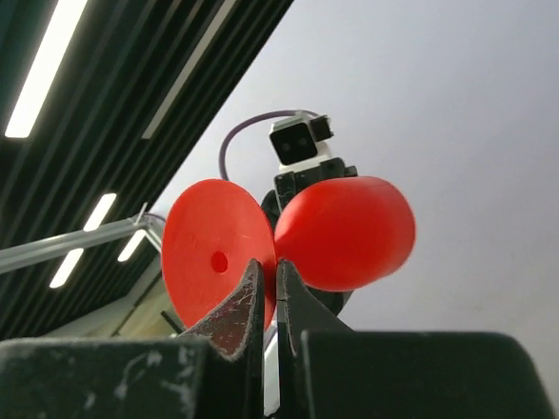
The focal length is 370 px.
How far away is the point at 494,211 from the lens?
65.7cm

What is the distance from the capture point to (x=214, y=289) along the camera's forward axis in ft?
0.567

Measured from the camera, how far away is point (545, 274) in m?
0.639

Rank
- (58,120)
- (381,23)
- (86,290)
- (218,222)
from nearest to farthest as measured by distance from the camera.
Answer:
1. (218,222)
2. (381,23)
3. (58,120)
4. (86,290)

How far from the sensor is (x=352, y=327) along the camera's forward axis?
82.4 centimetres

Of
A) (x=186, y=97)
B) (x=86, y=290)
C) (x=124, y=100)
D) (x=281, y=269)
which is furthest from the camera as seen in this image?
(x=86, y=290)

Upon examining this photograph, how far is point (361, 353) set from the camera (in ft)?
0.108

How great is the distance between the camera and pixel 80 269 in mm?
3410

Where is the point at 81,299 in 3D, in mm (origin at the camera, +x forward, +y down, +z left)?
(3779, 913, 2007)

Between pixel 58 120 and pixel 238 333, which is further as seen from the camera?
pixel 58 120

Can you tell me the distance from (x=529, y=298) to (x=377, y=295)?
27.4 centimetres

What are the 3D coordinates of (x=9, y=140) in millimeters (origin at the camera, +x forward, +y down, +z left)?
(1929, -355, 1385)

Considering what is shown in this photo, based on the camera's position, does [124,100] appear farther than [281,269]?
Yes

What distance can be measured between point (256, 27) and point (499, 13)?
235.4 centimetres

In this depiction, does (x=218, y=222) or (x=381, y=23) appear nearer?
(x=218, y=222)

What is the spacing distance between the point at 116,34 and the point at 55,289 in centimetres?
242.2

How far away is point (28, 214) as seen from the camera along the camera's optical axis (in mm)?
2429

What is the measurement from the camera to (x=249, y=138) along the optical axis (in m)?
0.840

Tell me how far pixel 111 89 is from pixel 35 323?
7.963 feet

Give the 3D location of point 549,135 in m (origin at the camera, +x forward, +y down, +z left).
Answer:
(0.602, -0.122, -0.446)

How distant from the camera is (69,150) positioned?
2275mm

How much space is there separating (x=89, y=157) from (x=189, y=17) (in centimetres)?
108.9

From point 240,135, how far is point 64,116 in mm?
1663
